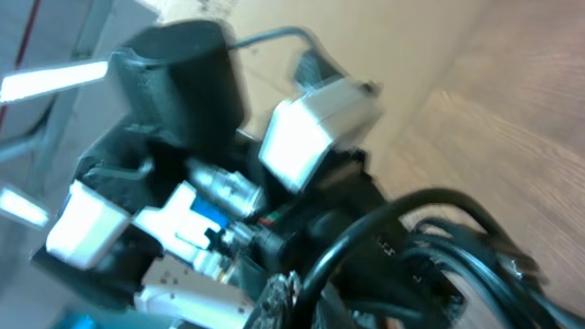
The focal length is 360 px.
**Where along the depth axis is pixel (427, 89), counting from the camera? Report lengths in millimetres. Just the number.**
921

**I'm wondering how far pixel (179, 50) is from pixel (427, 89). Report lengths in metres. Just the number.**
0.849

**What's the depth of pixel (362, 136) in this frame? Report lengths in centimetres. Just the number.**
16.8

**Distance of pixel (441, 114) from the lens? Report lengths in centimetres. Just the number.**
76.9

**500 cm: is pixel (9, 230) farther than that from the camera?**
No.

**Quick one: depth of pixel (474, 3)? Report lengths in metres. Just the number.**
0.849

